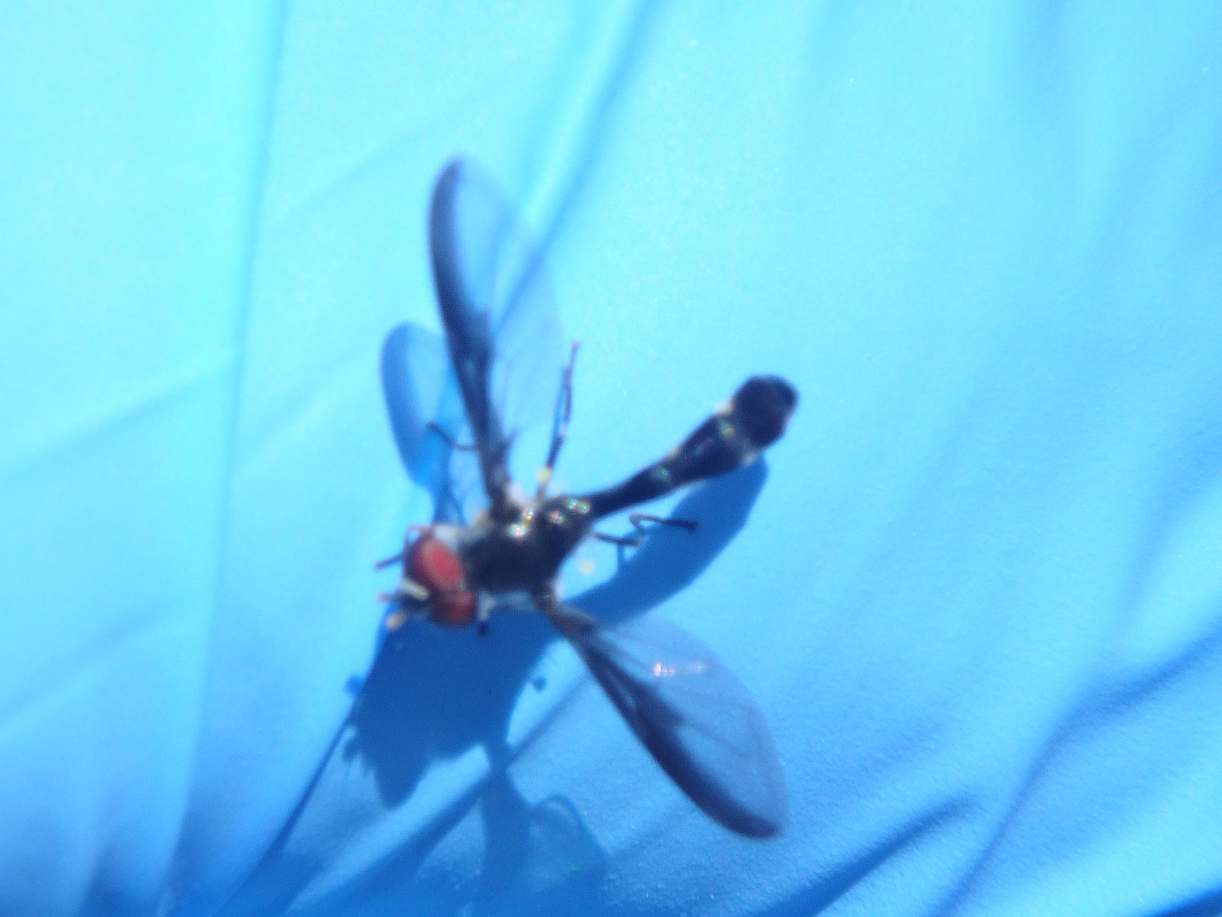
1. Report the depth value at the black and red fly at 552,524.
4.3 centimeters
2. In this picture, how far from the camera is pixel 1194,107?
4.1 centimeters
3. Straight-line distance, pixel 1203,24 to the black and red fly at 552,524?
2.4 centimeters
